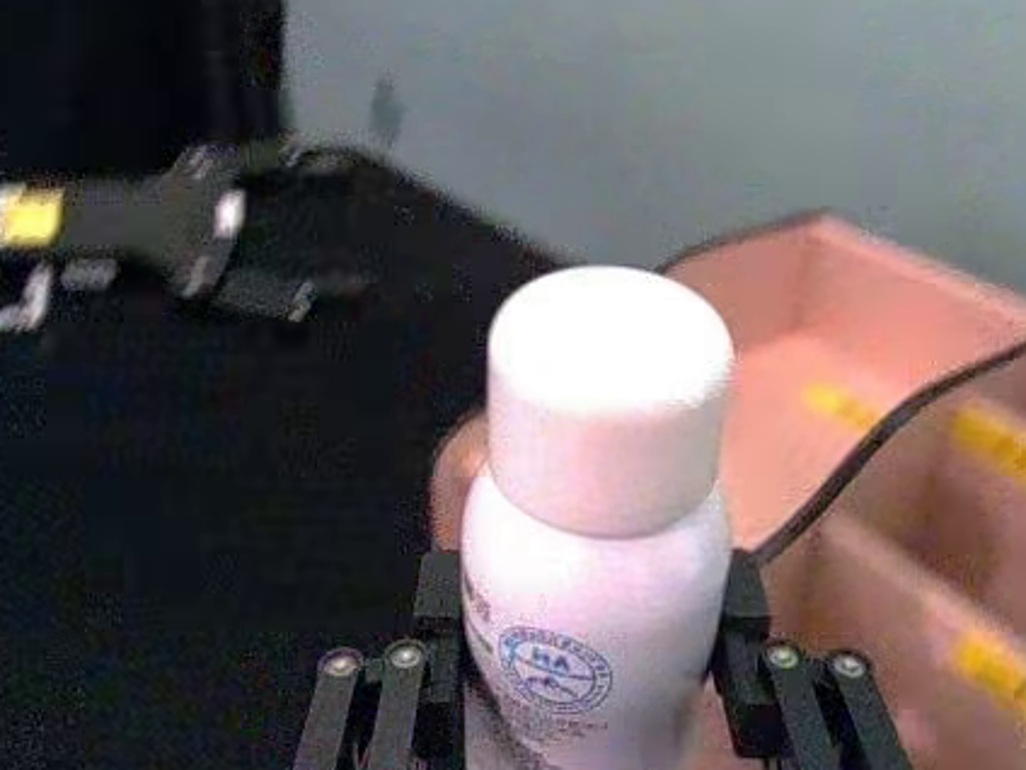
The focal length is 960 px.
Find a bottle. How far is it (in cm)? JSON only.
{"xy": [594, 548], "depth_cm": 12.5}
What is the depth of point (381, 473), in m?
0.465
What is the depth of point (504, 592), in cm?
13.0
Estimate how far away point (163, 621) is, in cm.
37.5
